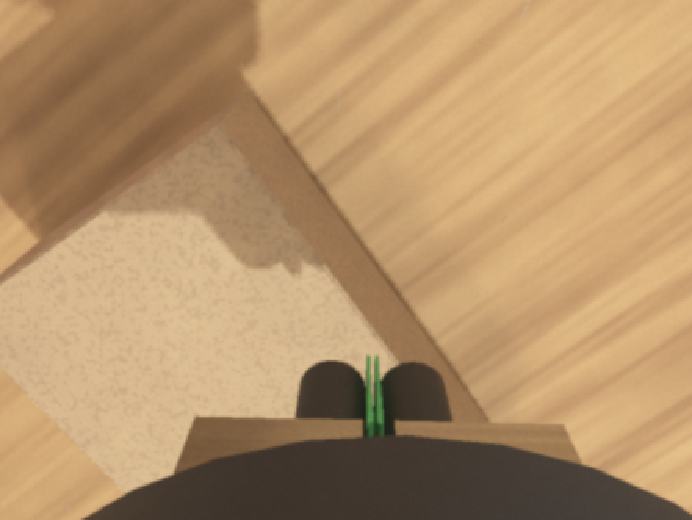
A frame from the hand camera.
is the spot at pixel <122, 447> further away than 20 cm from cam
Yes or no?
No
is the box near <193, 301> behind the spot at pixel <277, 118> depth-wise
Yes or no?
No
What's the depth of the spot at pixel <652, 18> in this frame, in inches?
6.2
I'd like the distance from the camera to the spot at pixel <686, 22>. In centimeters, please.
15.9
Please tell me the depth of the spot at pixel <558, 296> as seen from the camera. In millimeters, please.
186
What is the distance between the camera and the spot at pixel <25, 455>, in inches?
8.0
